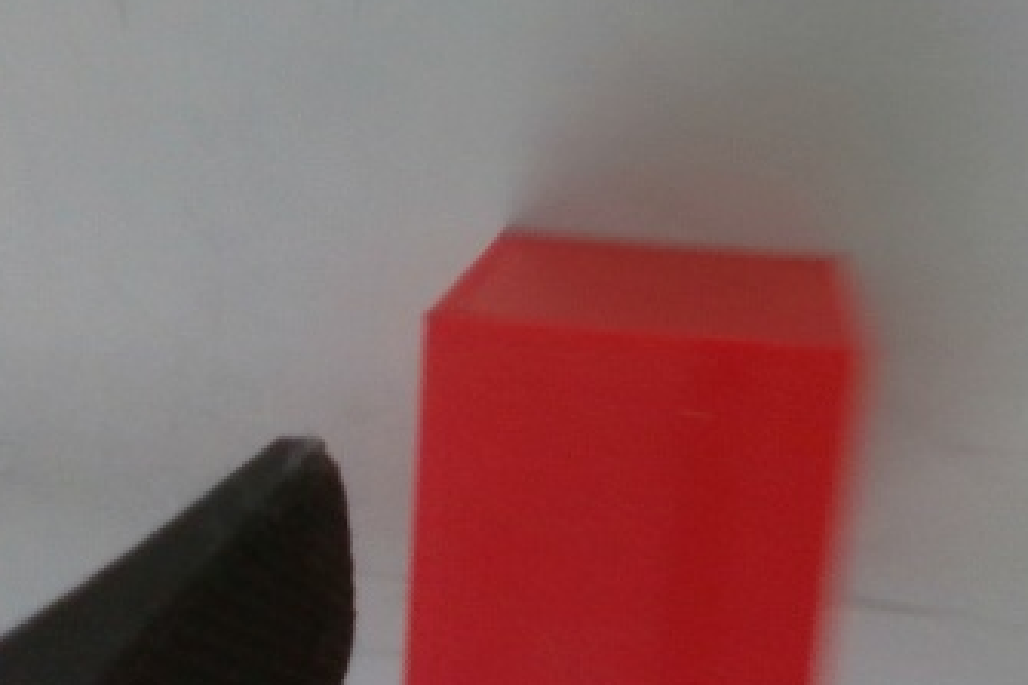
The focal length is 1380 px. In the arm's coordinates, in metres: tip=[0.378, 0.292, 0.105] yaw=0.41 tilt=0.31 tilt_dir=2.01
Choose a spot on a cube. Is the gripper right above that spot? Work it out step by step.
Cube: at (630, 514)
Where the gripper would land: (747, 454)
Error right in the image ≈ -0.013 m
Error up in the image ≈ -0.007 m
Image right, in the arm's axes = (cos(yaw), sin(yaw)) = (cos(0.41), sin(0.41)) = (0.917, 0.399)
Image up, in the arm's axes = (-sin(yaw), cos(yaw)) = (-0.399, 0.917)
Move = error right × image right + error up × image up = -0.013 × (0.917, 0.399) + (-0.007) × (-0.399, 0.917) = (-0.009, -0.012) m
Goal = tip + move = (0.378, 0.292) + (-0.009, -0.012) = (0.369, 0.280) m
Distance to move = √((-0.009)² + (-0.012)²) = 0.015 m
Lined up (within 0.02 m)? 0.015 < 0.02, so yes
